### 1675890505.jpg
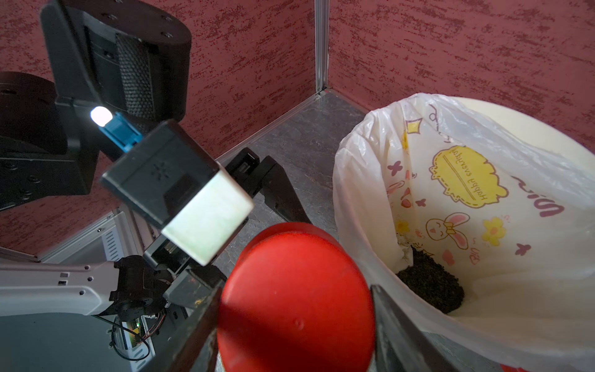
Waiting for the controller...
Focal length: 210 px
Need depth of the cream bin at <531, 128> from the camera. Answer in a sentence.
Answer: The estimated depth of the cream bin at <531, 128> from the camera is 9.5 inches.
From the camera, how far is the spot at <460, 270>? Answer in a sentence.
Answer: The camera is separated from the spot at <460, 270> by 14.0 inches.
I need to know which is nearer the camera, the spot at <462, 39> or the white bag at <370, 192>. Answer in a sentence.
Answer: Out of the spot at <462, 39> and the white bag at <370, 192>, closest to the camera is the white bag at <370, 192>.
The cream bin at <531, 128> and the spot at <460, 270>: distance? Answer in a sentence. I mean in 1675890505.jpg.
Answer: The cream bin at <531, 128> and the spot at <460, 270> sit about 9.0 inches from each other.
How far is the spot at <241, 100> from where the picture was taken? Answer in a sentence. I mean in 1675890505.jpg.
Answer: Relative to the camera, the spot at <241, 100> sits at a depth of 26.0 inches.
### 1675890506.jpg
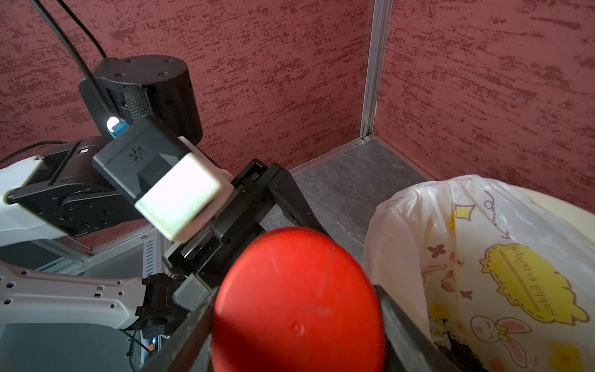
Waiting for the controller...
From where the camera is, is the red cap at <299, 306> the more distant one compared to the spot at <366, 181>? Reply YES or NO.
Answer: NO
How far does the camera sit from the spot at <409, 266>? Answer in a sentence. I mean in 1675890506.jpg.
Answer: The spot at <409, 266> sits 8.8 inches from the camera.
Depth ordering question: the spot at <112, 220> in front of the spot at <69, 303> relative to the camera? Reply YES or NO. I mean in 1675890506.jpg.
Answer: YES
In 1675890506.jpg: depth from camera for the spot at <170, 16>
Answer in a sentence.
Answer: The spot at <170, 16> is at a depth of 15.7 inches.
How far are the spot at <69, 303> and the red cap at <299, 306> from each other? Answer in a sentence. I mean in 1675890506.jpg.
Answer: The direct distance between the spot at <69, 303> and the red cap at <299, 306> works out to 15.6 inches.
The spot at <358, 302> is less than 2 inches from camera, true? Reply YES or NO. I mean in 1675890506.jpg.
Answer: NO
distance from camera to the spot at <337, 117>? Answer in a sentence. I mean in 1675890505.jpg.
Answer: The range from the camera to the spot at <337, 117> is 28.0 inches.
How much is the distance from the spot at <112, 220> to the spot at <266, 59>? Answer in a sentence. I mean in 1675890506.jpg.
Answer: The spot at <266, 59> lies at a distance from the spot at <112, 220> of about 18.6 inches.
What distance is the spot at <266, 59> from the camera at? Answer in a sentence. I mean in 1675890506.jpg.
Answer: Measured from the camera, the spot at <266, 59> is 20.6 inches away.
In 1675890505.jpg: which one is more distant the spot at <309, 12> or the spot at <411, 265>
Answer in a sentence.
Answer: Depth comparison of the spot at <309, 12> and the spot at <411, 265>: the farther is the spot at <309, 12>.
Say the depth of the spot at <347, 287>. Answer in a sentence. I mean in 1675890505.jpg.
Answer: The camera sees the spot at <347, 287> at a depth of 3.2 inches.
